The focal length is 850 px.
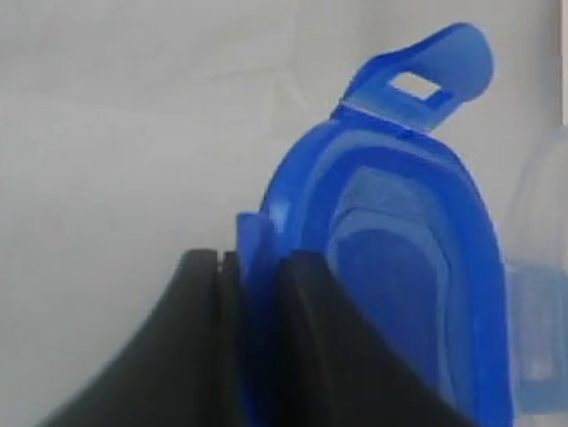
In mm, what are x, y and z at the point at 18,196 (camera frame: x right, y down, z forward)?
(-166, -11, 529)

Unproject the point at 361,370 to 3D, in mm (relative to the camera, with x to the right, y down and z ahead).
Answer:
(8, 16, 90)

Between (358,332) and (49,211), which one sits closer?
(358,332)

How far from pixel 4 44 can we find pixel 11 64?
14mm

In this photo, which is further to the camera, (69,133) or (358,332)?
(69,133)

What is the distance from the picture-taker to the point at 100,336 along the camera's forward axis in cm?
53.5

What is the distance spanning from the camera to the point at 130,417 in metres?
0.077

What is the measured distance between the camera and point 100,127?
533 millimetres

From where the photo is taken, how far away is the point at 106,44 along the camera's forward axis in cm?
53.2

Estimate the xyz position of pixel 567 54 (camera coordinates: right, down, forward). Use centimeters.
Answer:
(17.8, -10.0, 53.3)

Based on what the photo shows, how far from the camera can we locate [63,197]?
1.745ft

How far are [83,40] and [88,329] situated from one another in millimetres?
181

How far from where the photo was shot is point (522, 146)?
554 millimetres

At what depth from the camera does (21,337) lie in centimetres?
53.2

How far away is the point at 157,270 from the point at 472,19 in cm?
26.0

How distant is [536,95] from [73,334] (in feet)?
1.087

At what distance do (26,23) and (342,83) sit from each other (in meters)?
0.205

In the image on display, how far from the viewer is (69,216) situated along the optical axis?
0.532 meters

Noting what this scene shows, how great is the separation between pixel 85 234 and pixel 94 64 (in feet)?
0.351

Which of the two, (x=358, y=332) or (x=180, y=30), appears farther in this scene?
(x=180, y=30)

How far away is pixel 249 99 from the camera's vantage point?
54.0 cm
